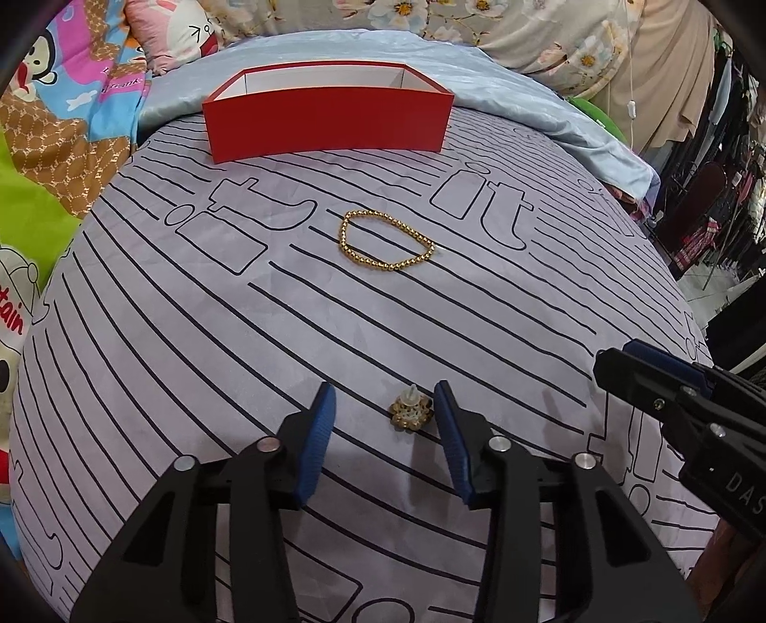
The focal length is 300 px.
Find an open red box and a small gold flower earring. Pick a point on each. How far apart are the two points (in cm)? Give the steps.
Open red box: at (328, 113), depth ≈ 21.2 cm
Small gold flower earring: at (411, 413), depth ≈ 12.5 cm
Gap in the image plane ≈ 22.6 cm
Depth gap = 21.2 − 12.5 = 8.7 cm
Straight-line distance = √(gap in the image plane² + depth gap²) = √(22.6² + 8.7²) = 24.2 cm
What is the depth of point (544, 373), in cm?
14.5
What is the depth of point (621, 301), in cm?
18.7
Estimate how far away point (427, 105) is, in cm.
22.0
